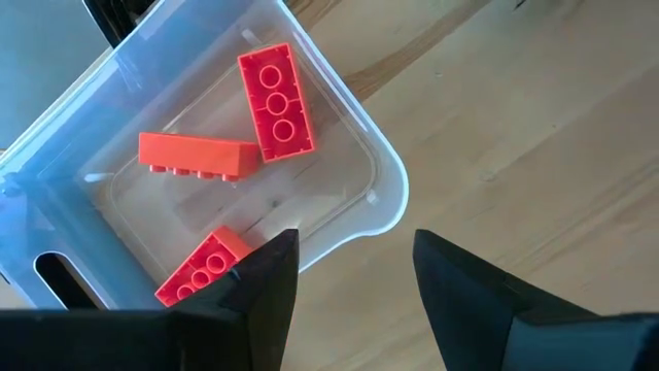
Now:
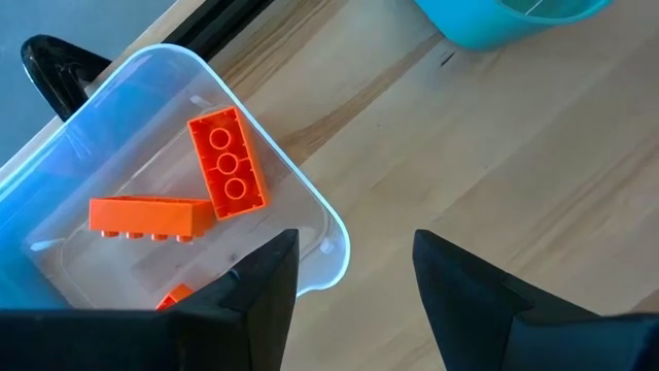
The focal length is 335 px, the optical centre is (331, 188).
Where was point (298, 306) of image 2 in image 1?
[337, 257]
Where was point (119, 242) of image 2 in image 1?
[167, 178]
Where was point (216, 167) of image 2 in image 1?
[265, 107]
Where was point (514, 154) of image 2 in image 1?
[588, 112]
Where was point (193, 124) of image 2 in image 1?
[243, 59]
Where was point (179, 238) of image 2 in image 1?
[225, 178]
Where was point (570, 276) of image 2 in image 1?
[635, 251]
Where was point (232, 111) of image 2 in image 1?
[284, 48]
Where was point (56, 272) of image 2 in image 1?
[105, 205]
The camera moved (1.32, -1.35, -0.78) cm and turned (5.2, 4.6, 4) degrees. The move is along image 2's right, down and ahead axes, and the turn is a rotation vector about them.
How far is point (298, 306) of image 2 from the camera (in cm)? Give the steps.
Same point in image 1: (337, 257)
Lens distortion: small
Without the rotation = (337, 257) rotated by (-5.2, -4.6, -4) degrees = (316, 290)
Disparity in x = 316 − 298 = 18 px
Pixels from centre = 316 − 331 = -15 px
Depth = (focal length × move right − pixels from centre × move ahead) / disparity = (335 × 1.32 − (-15) × (-0.78)) / 18 = (442.2 − 11.7) / 18 = 430.5 / 18 = 23.9 cm
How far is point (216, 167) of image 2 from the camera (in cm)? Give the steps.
Same point in image 1: (265, 107)
Lens distortion: small
Without the rotation = (265, 107) rotated by (-5.2, -4.6, -4) degrees = (233, 143)
Disparity in y = 143 − 167 = -24 px
Pixels from centre = 143 − 188 = -45 px
Depth = (focal length × move down − pixels from centre × move ahead) / disparity = (335 × (-1.35) − (-45) × (-0.78)) / (-24) = (-452.25 − 35.1) / (-24) = -487.35 / (-24) = 20.3 cm
